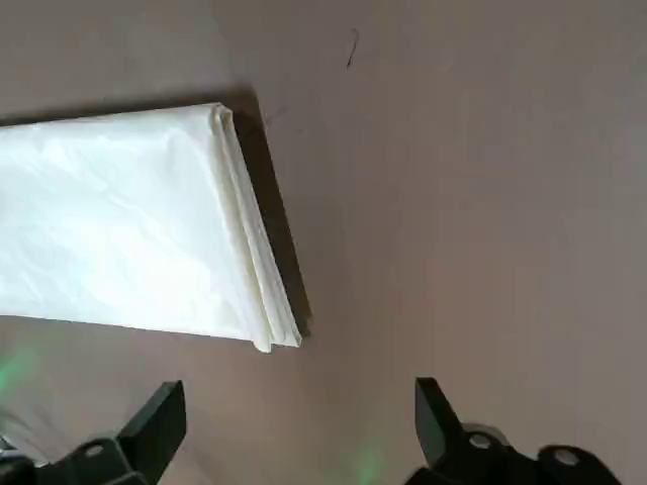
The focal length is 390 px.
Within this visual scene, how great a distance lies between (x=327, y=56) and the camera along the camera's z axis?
23.1cm

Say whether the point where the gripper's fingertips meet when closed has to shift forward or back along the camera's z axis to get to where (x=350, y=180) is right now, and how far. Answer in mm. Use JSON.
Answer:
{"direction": "forward", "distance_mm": 118}

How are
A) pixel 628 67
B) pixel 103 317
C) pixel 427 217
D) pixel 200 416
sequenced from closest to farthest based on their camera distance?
pixel 628 67 < pixel 427 217 < pixel 103 317 < pixel 200 416

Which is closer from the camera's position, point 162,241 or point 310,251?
point 310,251

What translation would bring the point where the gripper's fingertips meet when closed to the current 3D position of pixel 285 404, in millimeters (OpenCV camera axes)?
(-38, 137, 309)

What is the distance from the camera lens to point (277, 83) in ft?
0.818

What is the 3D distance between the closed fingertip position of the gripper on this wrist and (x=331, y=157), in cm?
16.1

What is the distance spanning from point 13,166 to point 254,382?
323 millimetres

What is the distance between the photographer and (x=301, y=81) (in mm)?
244

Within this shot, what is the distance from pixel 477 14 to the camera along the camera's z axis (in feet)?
0.650

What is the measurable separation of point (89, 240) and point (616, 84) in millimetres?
429

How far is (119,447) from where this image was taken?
10.4 cm

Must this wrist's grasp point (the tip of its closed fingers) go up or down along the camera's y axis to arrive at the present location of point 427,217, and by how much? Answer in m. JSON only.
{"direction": "up", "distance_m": 0.073}

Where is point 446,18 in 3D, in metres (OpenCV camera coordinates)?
(0.063, -0.118, 0.203)

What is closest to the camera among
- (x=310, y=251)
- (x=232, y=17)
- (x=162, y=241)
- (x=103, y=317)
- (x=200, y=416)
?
(x=232, y=17)

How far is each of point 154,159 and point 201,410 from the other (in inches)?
15.36

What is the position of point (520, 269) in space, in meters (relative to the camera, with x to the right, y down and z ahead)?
(0.137, 0.018, 0.273)

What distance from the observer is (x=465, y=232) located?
0.270 m

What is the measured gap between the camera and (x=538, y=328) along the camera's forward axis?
298 mm

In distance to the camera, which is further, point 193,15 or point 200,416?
point 200,416

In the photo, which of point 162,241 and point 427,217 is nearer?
point 427,217

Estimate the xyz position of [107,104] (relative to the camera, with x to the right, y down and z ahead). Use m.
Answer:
(-0.167, -0.108, 0.299)

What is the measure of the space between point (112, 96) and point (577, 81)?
1.007 ft

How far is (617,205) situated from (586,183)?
0.023m

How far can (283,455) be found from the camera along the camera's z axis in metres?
0.542

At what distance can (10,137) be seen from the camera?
331 mm

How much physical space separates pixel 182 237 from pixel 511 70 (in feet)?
0.881
